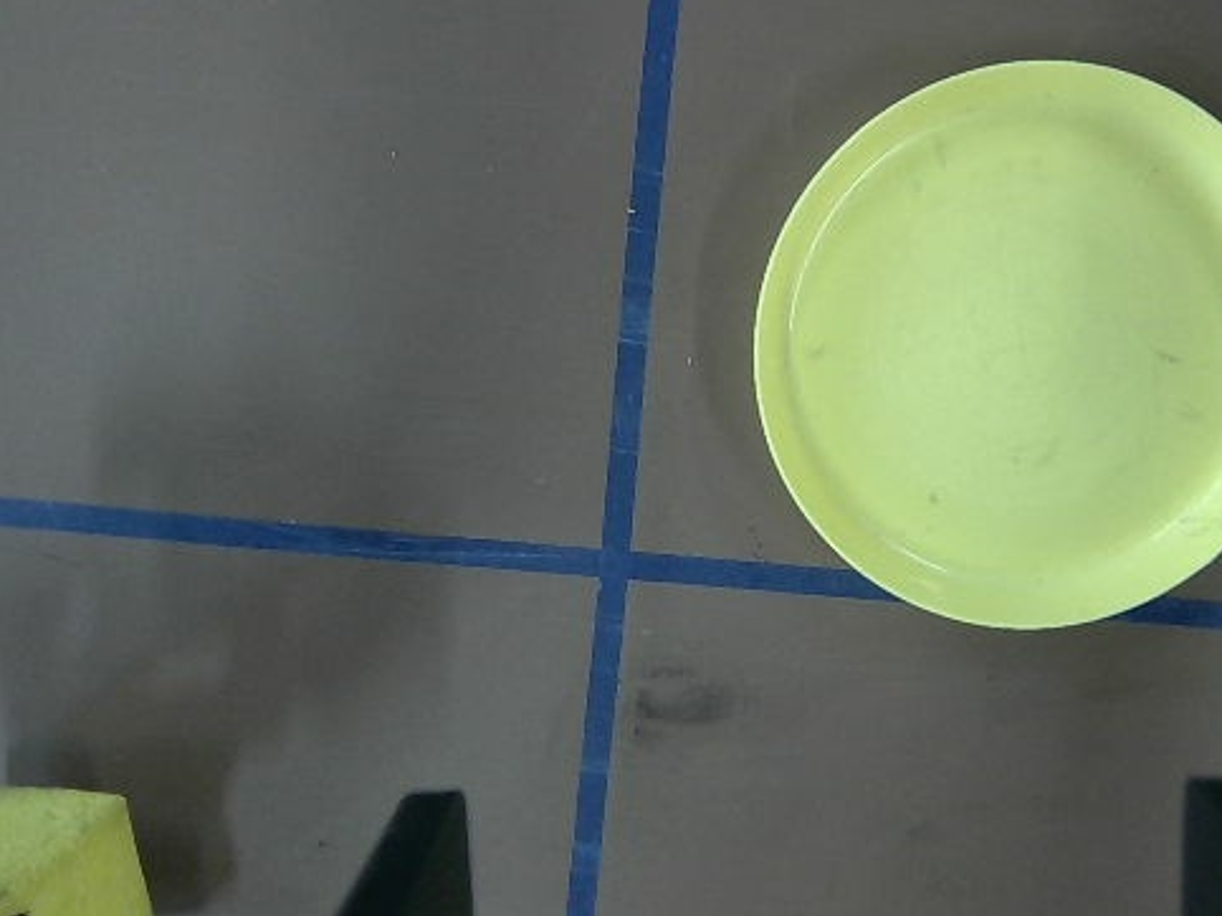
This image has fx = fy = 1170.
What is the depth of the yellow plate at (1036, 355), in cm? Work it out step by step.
Physical size: about 18.5 cm
Edges: (1034, 64), (1034, 626)
Size in the image = 626 - 64 = 562 px
Depth = focal length * physical size / size in the image = 1170 * 18.5 / 562 = 38.5 cm
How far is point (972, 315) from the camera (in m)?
0.39
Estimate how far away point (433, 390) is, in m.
0.39
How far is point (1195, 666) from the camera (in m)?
0.41
